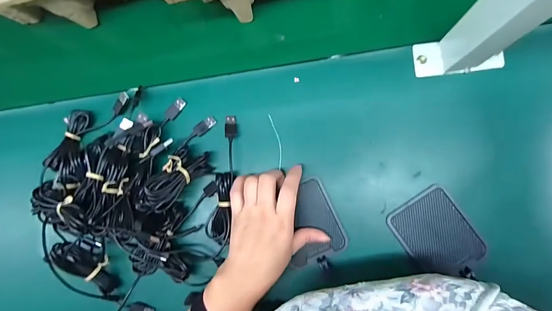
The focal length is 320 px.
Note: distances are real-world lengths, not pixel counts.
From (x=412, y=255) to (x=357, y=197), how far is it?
121 millimetres

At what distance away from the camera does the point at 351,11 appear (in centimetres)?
42.9

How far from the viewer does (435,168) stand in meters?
0.449

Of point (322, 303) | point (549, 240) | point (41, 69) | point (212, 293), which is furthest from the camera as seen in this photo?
point (41, 69)

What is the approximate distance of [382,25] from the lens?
43.2cm

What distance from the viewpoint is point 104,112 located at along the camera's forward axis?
0.437 meters

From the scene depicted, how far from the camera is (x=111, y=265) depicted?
0.434 metres

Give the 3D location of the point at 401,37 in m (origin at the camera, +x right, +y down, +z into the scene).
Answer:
(0.172, -0.161, 0.433)

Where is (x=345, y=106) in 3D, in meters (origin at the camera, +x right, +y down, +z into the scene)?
(0.104, -0.073, 0.470)

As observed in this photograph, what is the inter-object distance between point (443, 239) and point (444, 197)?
0.162 ft

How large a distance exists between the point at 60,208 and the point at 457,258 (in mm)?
434

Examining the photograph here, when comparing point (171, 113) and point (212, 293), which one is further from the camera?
point (171, 113)

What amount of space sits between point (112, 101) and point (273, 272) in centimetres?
31.7

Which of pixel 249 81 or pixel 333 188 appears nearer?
pixel 249 81

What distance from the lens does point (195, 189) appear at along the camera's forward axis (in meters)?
0.413

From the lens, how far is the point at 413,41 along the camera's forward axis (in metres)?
0.431

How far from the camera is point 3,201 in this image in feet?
3.049

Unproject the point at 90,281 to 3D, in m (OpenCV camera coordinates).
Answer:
(-0.233, 0.159, 0.396)

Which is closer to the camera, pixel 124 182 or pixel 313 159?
pixel 124 182

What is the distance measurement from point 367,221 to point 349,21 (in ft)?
0.931

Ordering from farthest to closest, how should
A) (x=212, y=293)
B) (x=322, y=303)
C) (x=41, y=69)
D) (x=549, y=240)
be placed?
(x=41, y=69)
(x=549, y=240)
(x=212, y=293)
(x=322, y=303)

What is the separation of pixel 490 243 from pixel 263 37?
0.411 m

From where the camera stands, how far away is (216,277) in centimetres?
33.7
